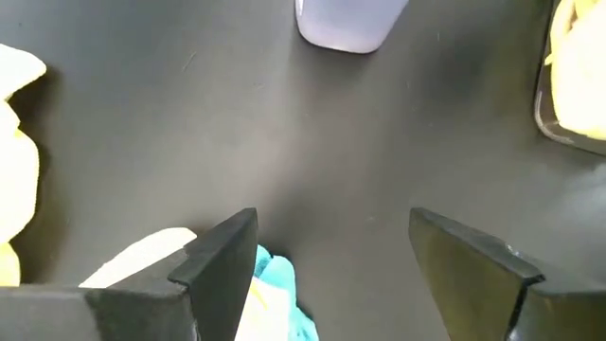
**Question:** The bottle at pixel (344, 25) right of jaws? Answer yes or no.
**Answer:** Yes

**Question:** what side of the yellow cloth at pixel (22, 66) is the gripper on, horizontally speaking, in this image?
**Answer:** right

**Question:** From the viewpoint of the camera, is the yellow cloth at pixel (22, 66) to the right or left of the teal cloth at pixel (275, 269)?
**Answer:** left

